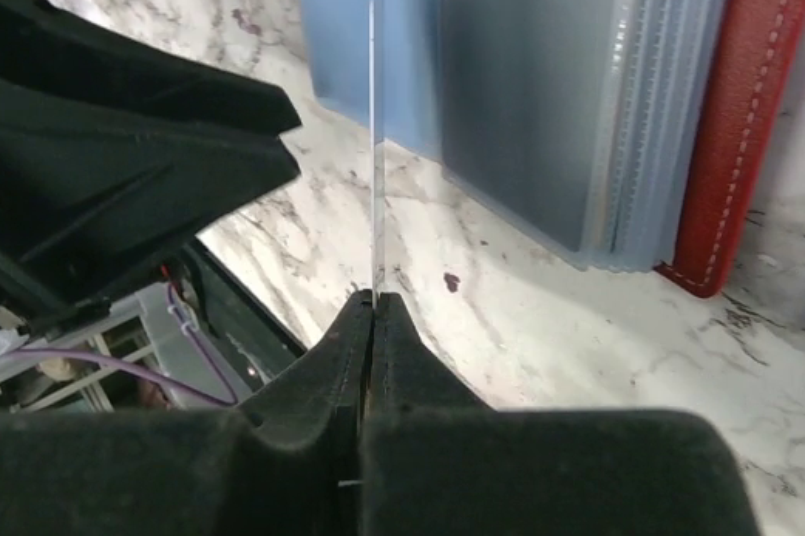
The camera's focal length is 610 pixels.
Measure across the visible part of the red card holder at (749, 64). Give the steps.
Real span ~ 1.2 cm
Edges: (715, 54), (784, 75)
Apparent span = sqrt((784 - 715)**2 + (75 - 54)**2) = 72 px
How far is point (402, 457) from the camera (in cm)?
3.2
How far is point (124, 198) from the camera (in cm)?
17.1
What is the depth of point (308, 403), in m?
0.080
